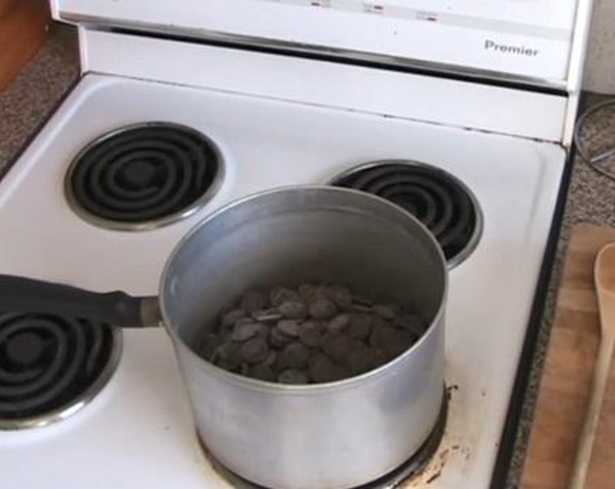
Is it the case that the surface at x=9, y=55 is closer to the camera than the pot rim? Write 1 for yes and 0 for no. 0
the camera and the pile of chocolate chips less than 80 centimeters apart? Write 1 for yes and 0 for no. 0
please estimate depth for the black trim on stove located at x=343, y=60 ~172 centimeters
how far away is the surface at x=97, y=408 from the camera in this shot ~148 centimeters
